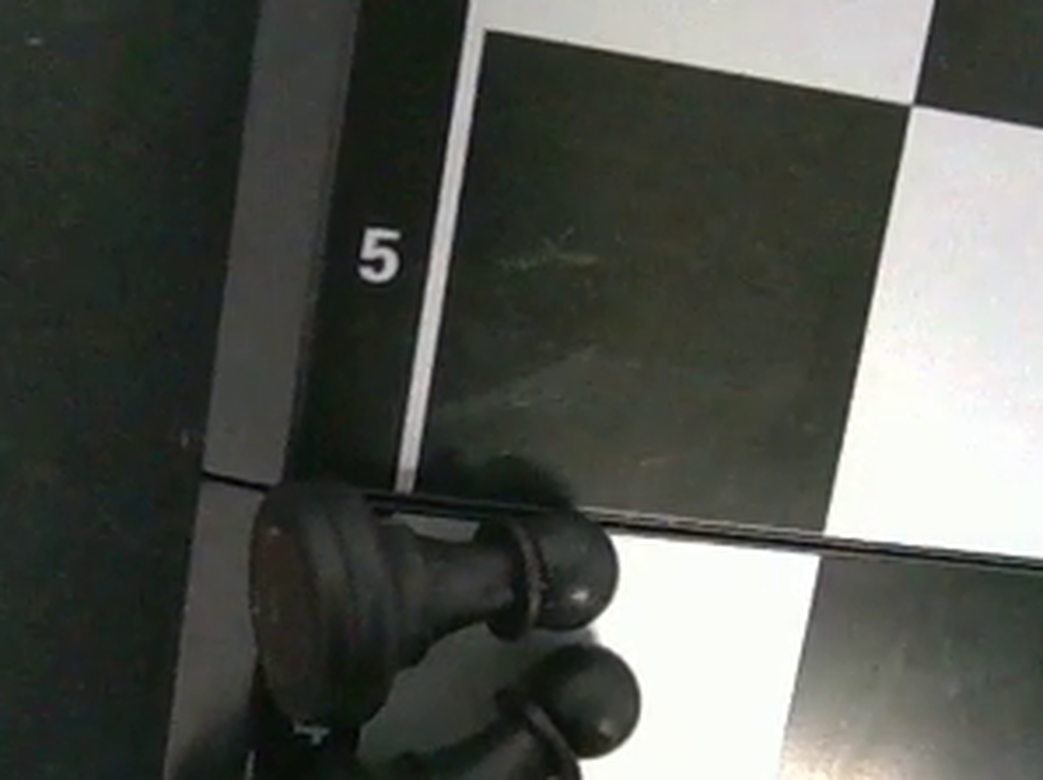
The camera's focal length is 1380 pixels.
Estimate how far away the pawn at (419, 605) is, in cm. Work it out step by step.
Actual span ≈ 2.4 cm
Opposite edges: (250, 605), (607, 605)
Apparent span = 607 - 250 = 357 px
Depth = focal length * actual span / apparent span = 1380 * 2.4 / 357 = 9.3 cm
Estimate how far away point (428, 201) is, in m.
0.092
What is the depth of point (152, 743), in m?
0.111
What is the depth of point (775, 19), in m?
0.094
